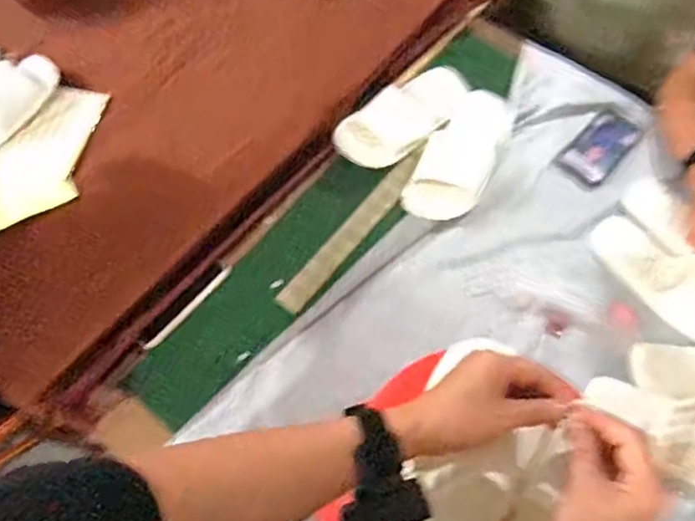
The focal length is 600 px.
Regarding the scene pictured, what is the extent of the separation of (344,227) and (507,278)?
0.254 metres

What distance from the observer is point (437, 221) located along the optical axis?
92.6cm

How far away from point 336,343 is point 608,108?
61.9 centimetres

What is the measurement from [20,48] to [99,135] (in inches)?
7.99

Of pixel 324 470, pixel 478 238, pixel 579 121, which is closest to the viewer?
pixel 324 470

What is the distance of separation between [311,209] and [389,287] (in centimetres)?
18.2

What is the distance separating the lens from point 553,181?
984mm

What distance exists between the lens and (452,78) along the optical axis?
1.045 m

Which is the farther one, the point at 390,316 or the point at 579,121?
the point at 579,121

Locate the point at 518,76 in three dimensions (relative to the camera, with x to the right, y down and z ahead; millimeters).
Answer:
(291, -312, 1045)

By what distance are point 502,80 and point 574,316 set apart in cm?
42.8

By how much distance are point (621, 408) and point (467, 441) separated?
1.431ft

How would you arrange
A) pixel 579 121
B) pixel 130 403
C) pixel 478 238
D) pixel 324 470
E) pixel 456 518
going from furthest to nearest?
pixel 579 121 → pixel 478 238 → pixel 130 403 → pixel 456 518 → pixel 324 470

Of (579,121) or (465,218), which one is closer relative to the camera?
(465,218)

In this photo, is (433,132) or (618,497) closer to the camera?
(618,497)

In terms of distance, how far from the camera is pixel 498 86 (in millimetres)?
1041

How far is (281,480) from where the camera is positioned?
1.371 feet

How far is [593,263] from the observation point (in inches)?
36.17

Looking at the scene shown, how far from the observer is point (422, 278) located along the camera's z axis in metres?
0.889

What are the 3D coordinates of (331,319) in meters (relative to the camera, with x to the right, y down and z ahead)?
(-0.023, 0.085, 0.857)

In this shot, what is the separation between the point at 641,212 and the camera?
96.4 cm

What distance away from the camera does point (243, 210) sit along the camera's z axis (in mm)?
857

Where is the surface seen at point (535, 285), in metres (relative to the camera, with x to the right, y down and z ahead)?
(0.277, 0.037, 0.901)
